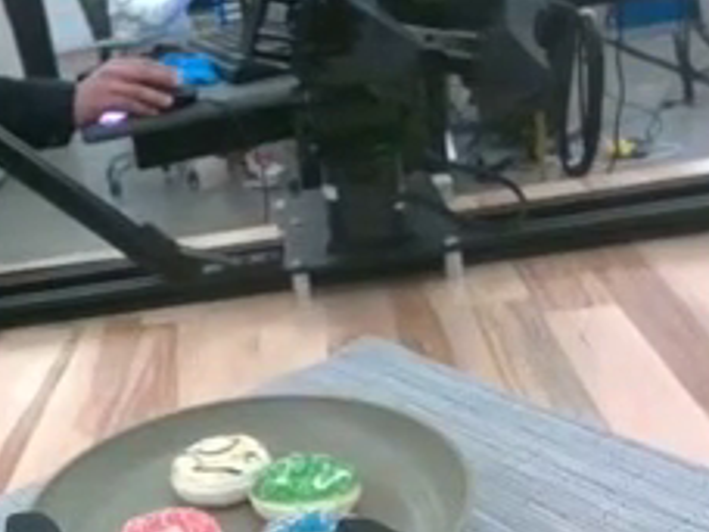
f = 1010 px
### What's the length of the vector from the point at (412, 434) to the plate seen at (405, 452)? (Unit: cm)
1.0 cm.

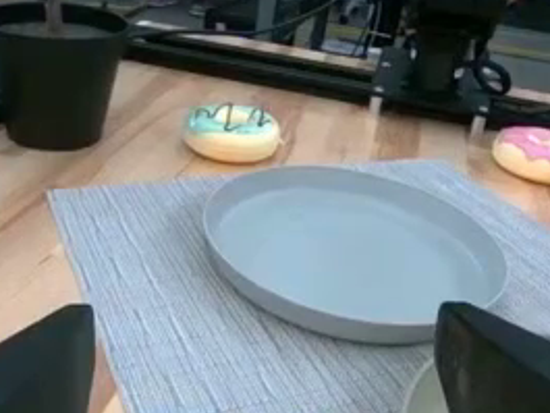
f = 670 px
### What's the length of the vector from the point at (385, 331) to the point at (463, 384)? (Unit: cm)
27.7 cm.

